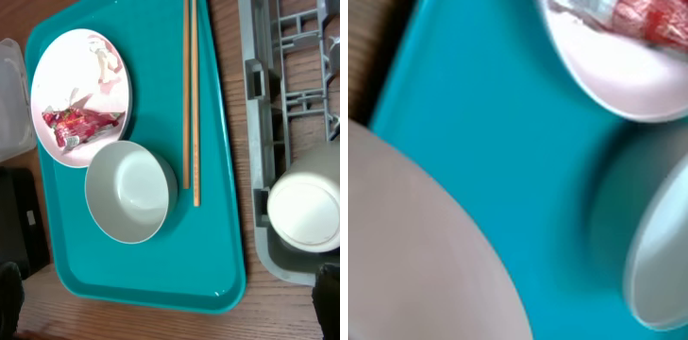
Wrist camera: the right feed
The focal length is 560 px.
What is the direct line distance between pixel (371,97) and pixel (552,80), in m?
Straight line: 0.085m.
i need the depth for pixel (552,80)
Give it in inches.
Somewhere near 10.1in.
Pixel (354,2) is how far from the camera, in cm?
The camera is 19.4cm from pixel (354,2).
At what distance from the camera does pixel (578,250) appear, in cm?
The camera is 31.4cm from pixel (578,250).
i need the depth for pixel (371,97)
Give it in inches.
It's roughly 8.3in from the lens.
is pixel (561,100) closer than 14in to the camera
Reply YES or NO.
YES
